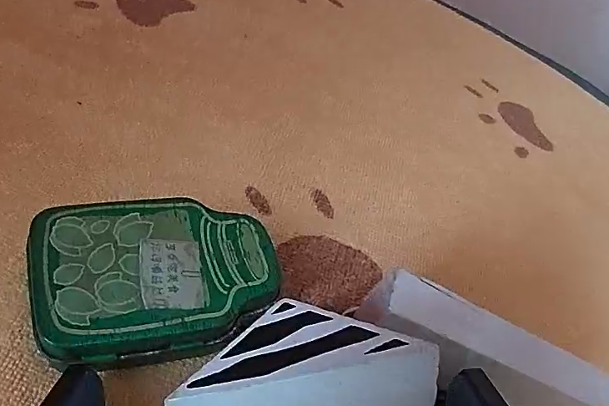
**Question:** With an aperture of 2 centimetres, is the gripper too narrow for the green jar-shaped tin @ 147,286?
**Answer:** yes

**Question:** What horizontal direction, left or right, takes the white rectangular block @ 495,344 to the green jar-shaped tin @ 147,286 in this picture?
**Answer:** left

